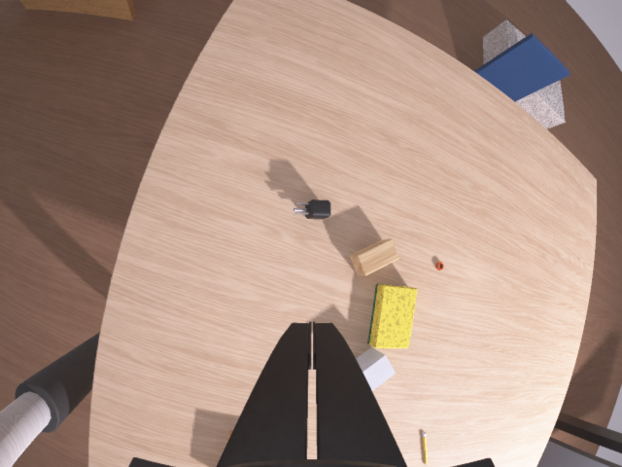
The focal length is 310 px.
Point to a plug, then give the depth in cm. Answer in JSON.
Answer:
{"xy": [315, 209], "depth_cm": 41.7}

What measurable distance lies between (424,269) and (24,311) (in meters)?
1.497

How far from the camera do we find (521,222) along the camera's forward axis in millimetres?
580

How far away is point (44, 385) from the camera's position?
1.031 feet

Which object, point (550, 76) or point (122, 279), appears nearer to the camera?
point (122, 279)

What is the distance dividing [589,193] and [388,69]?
0.765 metres

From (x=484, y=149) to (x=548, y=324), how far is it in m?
0.460

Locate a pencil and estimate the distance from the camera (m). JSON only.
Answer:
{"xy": [425, 448], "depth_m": 0.476}

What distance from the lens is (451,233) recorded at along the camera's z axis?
520 millimetres

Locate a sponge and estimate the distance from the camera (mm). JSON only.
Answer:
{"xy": [392, 316], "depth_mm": 449}

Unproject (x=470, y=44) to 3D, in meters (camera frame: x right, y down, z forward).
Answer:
(1.080, -1.277, 1.666)

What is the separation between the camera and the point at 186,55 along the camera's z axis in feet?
3.865

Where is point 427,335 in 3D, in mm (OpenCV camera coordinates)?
(199, 174, 494)

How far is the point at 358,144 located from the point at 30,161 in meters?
1.395

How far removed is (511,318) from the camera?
1.826ft

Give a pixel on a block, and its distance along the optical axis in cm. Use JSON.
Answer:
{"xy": [374, 257], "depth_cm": 44.2}

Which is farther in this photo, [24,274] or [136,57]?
[136,57]

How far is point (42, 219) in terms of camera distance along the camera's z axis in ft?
3.192

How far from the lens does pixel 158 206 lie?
15.57 inches

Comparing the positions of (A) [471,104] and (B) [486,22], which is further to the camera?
(B) [486,22]

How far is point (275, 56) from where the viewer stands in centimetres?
45.4
